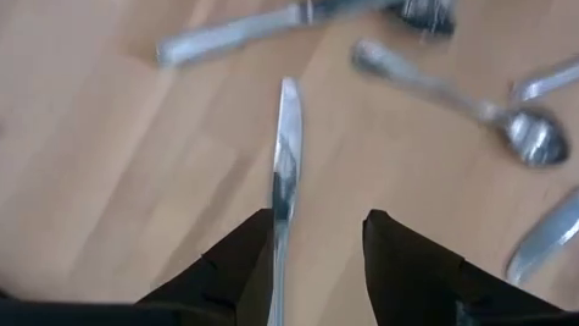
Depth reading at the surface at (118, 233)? About 272 mm.
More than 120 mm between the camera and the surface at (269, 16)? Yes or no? Yes.
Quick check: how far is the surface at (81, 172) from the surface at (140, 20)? About 119 mm.
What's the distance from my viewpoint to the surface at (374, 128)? About 293 mm.
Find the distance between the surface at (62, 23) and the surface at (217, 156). About 149 mm.
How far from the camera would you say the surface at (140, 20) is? About 283 mm.
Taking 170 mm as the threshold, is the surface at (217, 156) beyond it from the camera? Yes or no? Yes.
